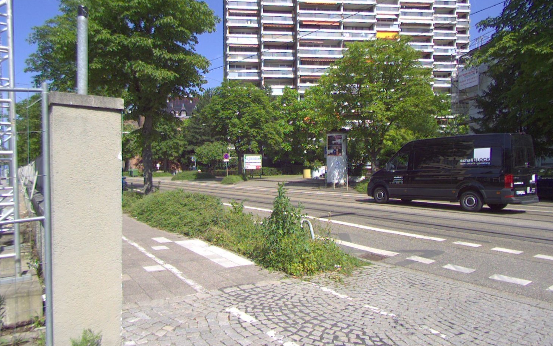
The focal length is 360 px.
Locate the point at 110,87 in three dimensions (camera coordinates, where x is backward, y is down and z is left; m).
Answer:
(-15.68, -3.66, 7.38)

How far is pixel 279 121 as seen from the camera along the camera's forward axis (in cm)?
4889

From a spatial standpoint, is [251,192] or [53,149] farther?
[251,192]

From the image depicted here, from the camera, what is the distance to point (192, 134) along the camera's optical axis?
6359cm

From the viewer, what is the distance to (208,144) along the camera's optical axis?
189 feet

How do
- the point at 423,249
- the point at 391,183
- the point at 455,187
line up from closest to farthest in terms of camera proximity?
the point at 423,249
the point at 455,187
the point at 391,183

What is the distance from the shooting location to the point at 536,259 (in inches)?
260

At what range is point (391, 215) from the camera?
37.4 feet

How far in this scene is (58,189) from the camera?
244cm

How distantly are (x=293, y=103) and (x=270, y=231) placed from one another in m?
43.2

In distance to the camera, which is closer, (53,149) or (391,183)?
(53,149)

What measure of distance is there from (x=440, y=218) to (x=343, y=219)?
2.74m

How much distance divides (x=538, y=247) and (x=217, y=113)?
33.7 metres

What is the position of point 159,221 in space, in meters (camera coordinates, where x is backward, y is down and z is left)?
(-9.54, 1.24, 3.15)

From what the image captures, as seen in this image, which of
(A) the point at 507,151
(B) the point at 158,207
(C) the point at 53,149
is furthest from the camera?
(A) the point at 507,151

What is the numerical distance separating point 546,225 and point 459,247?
3889mm

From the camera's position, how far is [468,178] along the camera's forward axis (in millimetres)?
12847

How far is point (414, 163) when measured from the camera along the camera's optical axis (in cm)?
1469

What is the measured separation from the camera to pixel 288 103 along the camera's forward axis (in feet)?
163

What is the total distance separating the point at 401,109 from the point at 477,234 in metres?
18.1

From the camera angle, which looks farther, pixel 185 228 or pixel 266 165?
pixel 266 165

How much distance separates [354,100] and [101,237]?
20.4 m

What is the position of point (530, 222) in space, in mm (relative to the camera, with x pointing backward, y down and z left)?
(-10216, 1247, -6694)
